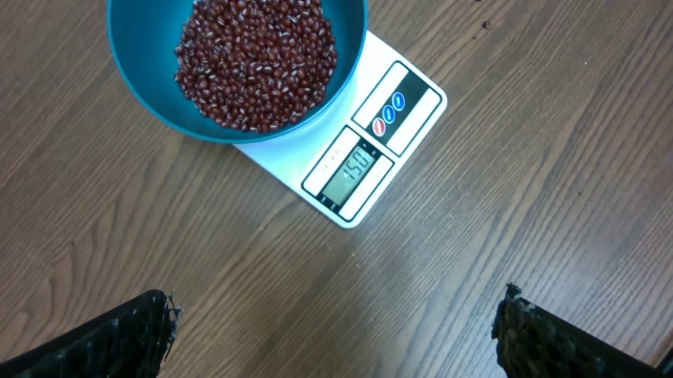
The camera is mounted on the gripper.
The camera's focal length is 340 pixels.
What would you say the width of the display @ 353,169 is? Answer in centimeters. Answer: A gripper closing on the display @ 353,169 needs an opening of about 2.2 cm.
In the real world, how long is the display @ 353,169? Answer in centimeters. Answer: Along its longest axis, the display @ 353,169 measures 5.3 cm.
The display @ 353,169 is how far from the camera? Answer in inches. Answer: In this image, the depth of the display @ 353,169 is roughly 11.8 in.
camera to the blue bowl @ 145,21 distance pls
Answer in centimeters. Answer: Along the camera's viewing axis, the blue bowl @ 145,21 is 24.5 cm out.
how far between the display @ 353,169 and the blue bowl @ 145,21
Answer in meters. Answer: Straight-line distance, the display @ 353,169 to the blue bowl @ 145,21: 0.194 m.
